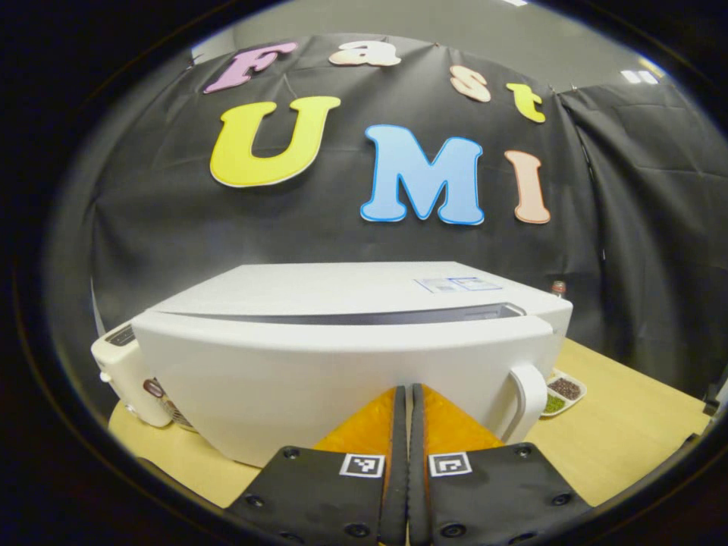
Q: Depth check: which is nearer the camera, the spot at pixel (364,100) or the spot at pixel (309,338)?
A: It's the spot at pixel (309,338).
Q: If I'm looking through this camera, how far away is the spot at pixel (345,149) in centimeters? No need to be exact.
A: Depth: 56 cm.
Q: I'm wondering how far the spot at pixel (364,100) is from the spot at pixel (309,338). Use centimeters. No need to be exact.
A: Around 76 cm.
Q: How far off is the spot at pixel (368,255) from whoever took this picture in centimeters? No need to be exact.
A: Estimated at 61 cm.
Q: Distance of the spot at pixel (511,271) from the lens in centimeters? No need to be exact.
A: 66 cm, roughly.
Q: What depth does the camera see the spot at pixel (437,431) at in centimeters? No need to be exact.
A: 8 cm or so.
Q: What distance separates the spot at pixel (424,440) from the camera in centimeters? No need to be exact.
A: The depth is 8 cm.
